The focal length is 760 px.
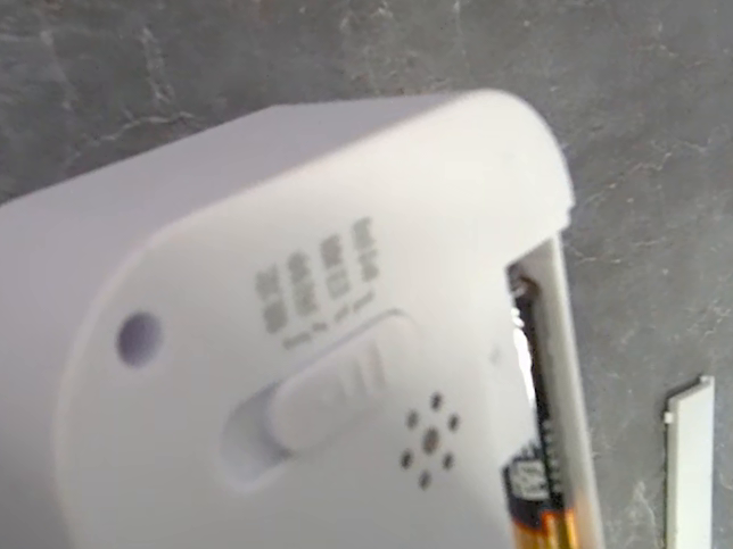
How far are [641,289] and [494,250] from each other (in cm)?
14.2

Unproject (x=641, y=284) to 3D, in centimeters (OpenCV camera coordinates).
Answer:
(7.1, 0.2, 22.2)

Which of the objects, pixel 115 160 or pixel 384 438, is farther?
pixel 115 160

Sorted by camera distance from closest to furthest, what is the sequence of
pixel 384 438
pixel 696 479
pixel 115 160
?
pixel 384 438, pixel 115 160, pixel 696 479

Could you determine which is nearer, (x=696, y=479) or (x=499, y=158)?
(x=499, y=158)

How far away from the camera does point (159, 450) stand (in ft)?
0.207

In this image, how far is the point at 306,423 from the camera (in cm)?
7.2

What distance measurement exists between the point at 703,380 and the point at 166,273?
22.4 centimetres

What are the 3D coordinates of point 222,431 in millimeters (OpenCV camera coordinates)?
(-13, 13, 67)

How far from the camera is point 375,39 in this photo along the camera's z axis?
0.143 metres

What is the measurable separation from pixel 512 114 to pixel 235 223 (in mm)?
41

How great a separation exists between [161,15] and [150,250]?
6.2cm

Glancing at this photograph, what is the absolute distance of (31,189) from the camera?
0.323 feet

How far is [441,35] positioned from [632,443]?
0.408 feet

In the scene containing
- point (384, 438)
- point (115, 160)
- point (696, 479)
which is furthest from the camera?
point (696, 479)

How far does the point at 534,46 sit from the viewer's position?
17.9 cm

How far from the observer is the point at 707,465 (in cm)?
25.5

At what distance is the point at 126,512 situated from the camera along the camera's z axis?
2.43 inches

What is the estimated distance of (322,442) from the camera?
0.075 meters

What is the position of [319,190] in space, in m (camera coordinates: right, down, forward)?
(-0.005, -0.008, 0.073)

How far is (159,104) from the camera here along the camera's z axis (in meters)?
0.111

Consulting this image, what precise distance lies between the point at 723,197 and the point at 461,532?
0.197 m
